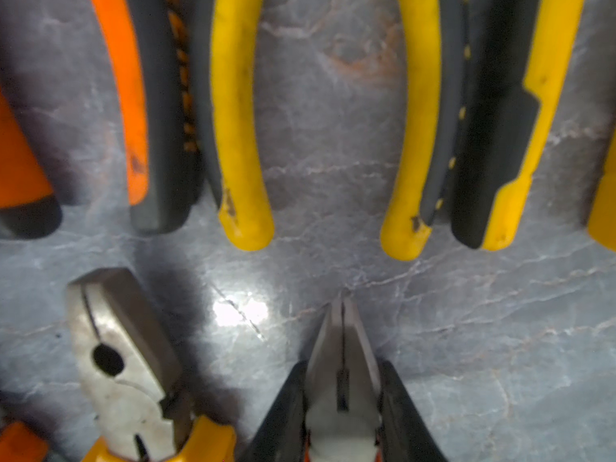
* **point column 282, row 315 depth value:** 9.1 cm.
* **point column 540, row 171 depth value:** 6.8 cm.
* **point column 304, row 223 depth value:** 8.0 cm.
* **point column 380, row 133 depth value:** 7.0 cm.
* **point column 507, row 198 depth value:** 5.6 cm.
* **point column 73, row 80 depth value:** 7.5 cm.
